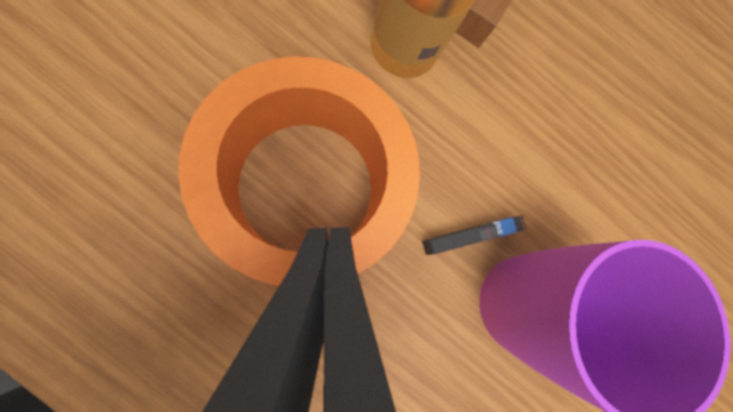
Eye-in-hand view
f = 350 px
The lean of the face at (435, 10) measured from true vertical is 0 deg.
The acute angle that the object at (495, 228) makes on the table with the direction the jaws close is 13 deg.
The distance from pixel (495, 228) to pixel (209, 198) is 15 centimeters.
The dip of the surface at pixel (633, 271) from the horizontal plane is 87 deg.
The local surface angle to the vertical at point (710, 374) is 1 deg.
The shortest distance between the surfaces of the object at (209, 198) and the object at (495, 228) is 2 centimeters.
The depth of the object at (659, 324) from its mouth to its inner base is 8 centimeters.
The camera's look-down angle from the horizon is 78 deg.
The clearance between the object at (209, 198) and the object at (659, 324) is 6 centimeters.
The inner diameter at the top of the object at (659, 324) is 6 centimeters.
